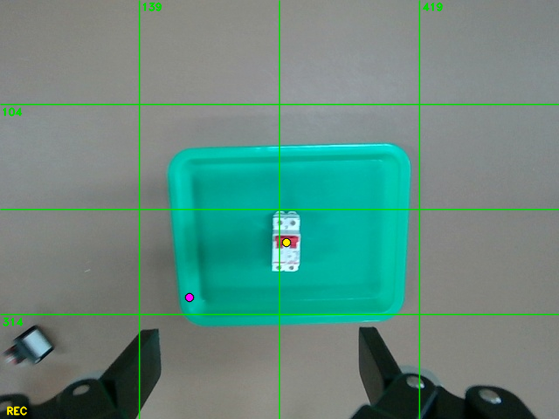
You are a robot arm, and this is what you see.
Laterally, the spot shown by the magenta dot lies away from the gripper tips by 4.9 in to the left.
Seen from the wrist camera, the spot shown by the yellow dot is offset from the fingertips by 0.8 in to the right.
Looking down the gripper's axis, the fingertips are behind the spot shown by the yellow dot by 10.8 in.
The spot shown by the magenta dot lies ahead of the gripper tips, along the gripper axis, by 13.1 in.
